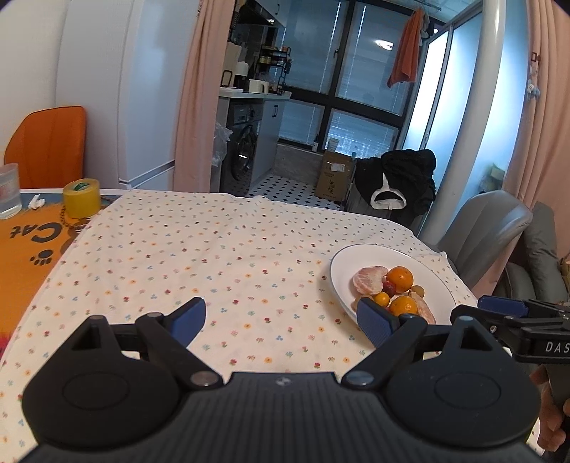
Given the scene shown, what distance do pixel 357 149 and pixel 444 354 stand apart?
9.483ft

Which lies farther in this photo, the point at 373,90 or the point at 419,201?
the point at 373,90

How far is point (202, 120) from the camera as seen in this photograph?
3.692 ft

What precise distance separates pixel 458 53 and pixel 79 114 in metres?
2.137

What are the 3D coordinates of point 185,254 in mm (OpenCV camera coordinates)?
(-140, 23, 368)

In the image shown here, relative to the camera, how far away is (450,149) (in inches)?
47.16

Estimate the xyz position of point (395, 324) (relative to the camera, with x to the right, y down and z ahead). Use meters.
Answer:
(0.046, 0.035, 0.098)

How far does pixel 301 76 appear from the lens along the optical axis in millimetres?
2450

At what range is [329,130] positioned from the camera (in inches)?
104.37

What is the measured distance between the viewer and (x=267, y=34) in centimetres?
221.4

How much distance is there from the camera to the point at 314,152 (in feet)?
8.750

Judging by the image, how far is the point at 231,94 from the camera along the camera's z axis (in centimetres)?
139.8

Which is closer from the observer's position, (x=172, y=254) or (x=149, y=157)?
(x=172, y=254)

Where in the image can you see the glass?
(7, 190)

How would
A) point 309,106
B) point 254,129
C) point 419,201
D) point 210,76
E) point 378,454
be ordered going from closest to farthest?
point 378,454, point 210,76, point 419,201, point 254,129, point 309,106

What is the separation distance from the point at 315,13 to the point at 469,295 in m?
3.028

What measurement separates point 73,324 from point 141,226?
8.64 inches

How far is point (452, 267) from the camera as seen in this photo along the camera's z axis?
1072 mm
